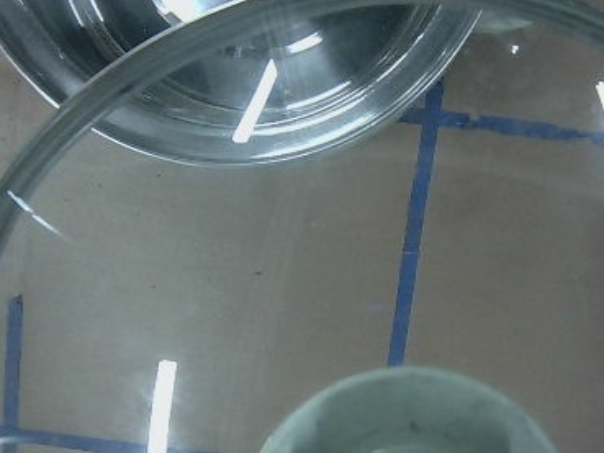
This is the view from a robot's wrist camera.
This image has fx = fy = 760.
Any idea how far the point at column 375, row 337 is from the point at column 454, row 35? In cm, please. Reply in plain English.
Approximately 22.0 centimeters.
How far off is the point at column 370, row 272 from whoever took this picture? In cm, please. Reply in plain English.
It's 47.6 centimeters away.
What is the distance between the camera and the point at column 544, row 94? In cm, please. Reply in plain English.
45.1 centimeters or so.
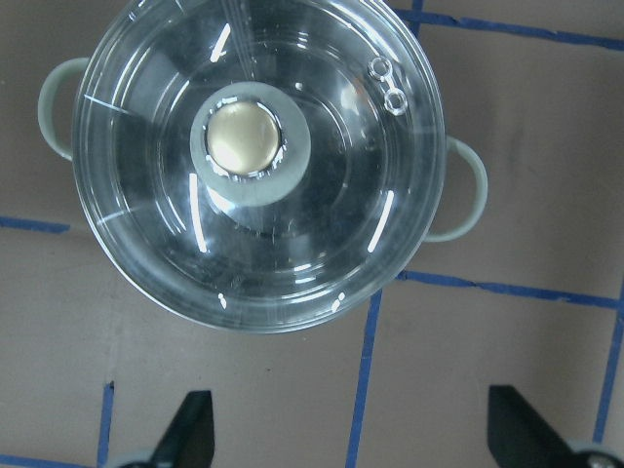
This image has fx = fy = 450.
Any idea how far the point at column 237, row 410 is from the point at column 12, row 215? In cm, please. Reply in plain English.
Approximately 29.0 centimeters.
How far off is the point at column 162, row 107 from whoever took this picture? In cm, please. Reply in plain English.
It's 35.0 centimeters away.
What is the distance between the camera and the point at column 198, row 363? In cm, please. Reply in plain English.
44.4 centimeters or so.
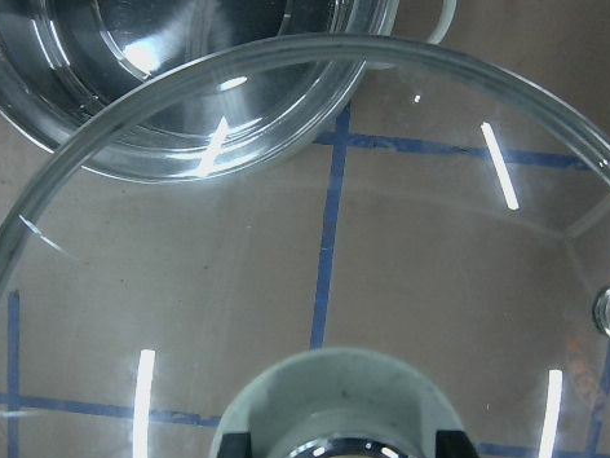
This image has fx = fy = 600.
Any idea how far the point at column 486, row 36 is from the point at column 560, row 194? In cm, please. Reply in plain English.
Approximately 12.9 centimeters.
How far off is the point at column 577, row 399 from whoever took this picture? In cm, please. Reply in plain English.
It's 48.5 centimeters away.
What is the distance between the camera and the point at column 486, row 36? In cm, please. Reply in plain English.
44.3 centimeters or so.
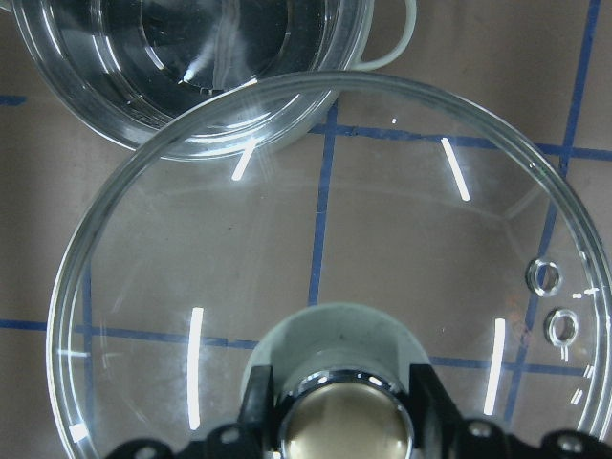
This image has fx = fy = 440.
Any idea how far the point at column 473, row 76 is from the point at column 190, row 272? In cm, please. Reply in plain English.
Approximately 33.1 centimeters.
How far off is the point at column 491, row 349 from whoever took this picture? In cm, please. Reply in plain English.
It's 48.5 centimeters away.
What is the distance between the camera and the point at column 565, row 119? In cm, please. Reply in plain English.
43.8 centimeters or so.
